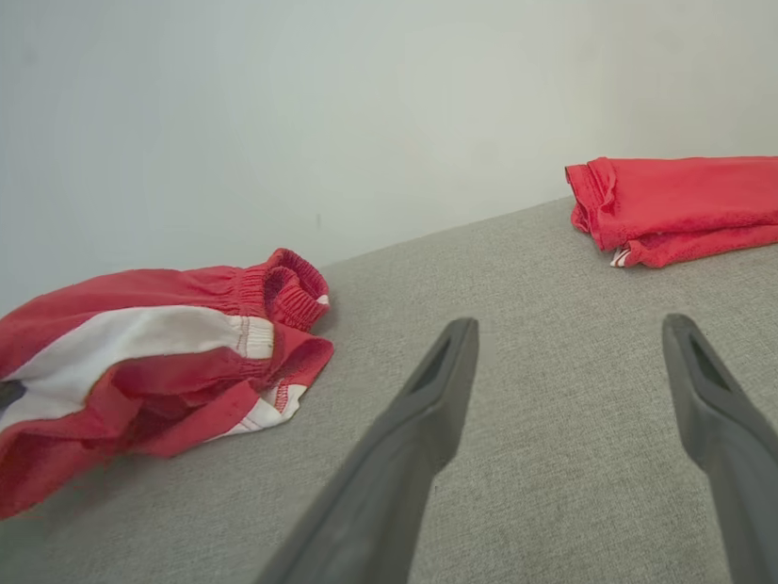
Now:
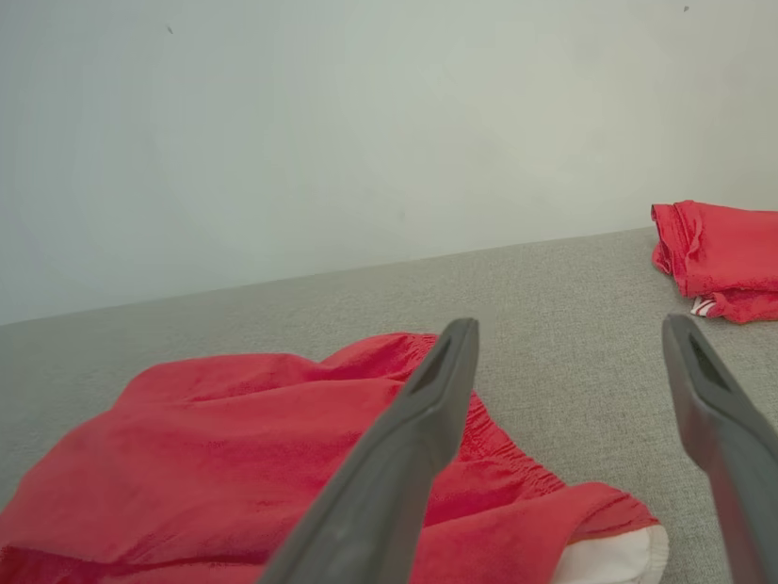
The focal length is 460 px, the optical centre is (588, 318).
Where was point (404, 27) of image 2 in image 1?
[282, 21]
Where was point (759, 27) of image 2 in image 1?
out of view
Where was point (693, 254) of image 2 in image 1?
[607, 207]
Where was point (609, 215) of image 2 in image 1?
[535, 191]
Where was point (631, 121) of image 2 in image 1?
[540, 91]
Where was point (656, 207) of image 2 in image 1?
[569, 169]
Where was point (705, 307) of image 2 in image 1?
[622, 257]
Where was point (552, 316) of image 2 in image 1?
[469, 292]
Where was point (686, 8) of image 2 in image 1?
out of view
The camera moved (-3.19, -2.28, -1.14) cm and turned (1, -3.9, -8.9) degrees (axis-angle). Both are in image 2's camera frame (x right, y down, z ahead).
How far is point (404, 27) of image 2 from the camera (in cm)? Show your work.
Same point in image 1: (282, 21)
Lens distortion: too large to triangulate
Depth ≈ 50.1 cm
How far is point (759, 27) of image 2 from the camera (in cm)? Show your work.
Same point in image 1: out of view, so can't triangulate
Depth ≈ 54.1 cm
